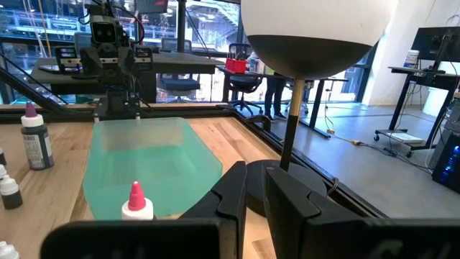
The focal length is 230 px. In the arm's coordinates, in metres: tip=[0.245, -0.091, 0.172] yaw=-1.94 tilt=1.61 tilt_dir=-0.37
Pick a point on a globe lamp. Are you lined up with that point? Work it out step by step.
Globe lamp: at (316, 35)
Going straight down, the gripper lands: below the image
Offset right in the image ≈ 0.077 m
Offset up in the image ≈ 0.182 m
Image right, in the arm's axes = (cos(yaw), sin(yaw)) = (cos(-1.94), sin(-1.94)) = (-0.361, -0.933)
Image up, in the arm's axes = (-sin(yaw), cos(yaw)) = (0.933, -0.361)
Move = offset right * image right + offset up * image up = 0.077 * (-0.361, -0.933) + 0.182 * (0.933, -0.361) = (0.142, -0.138) m
Goal = tip + move = (0.245, -0.091) + (0.142, -0.138) = (0.387, -0.229) m
Length of the move = sqrt(0.142^2 + (-0.138)^2) = 0.198 m
Lined up (within 0.02 m)? 0.198 >= 0.02, so no
